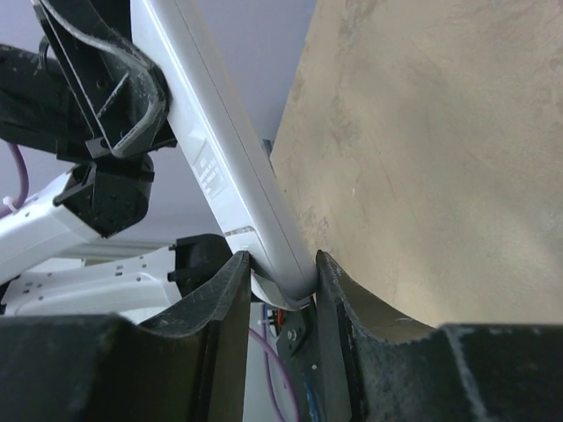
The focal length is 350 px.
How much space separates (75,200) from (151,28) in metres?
0.236

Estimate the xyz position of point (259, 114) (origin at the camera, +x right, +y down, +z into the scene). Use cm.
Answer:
(-5.3, -18.2, 61.9)

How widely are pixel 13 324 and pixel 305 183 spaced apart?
1.439 ft

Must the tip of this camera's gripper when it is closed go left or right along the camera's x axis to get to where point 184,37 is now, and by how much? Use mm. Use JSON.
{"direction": "left", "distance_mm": 33}

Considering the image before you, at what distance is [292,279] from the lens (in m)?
0.119

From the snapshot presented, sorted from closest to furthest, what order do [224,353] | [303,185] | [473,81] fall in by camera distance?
[224,353], [473,81], [303,185]

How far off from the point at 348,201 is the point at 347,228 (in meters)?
0.027

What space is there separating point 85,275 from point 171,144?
0.896 ft

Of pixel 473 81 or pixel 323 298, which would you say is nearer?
pixel 323 298

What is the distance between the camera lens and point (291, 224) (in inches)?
4.72

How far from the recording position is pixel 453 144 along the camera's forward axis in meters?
0.229

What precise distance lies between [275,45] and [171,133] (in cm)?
40.0

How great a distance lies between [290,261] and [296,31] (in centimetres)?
50.6

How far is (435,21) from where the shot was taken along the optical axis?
0.831 ft

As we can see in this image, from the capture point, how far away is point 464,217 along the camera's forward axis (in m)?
0.216

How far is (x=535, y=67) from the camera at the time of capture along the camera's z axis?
0.180 metres

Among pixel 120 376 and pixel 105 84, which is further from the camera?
pixel 105 84

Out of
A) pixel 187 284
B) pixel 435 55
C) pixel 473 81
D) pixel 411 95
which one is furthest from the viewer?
pixel 187 284

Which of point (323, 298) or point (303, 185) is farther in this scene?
point (303, 185)

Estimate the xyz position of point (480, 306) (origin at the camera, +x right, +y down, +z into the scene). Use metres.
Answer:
(0.112, 0.053, 0.200)

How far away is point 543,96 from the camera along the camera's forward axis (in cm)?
17.5

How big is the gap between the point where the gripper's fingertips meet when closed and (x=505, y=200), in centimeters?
13.1

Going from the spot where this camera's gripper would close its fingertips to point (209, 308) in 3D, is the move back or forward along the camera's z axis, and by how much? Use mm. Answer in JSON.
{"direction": "back", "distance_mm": 64}

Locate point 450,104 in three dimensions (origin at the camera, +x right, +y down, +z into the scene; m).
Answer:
(0.111, -0.077, 0.234)

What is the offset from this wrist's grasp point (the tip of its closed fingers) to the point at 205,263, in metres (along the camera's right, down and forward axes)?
(-0.098, 0.038, 0.265)

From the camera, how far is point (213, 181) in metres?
0.138

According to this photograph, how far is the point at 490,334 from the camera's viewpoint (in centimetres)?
3.3
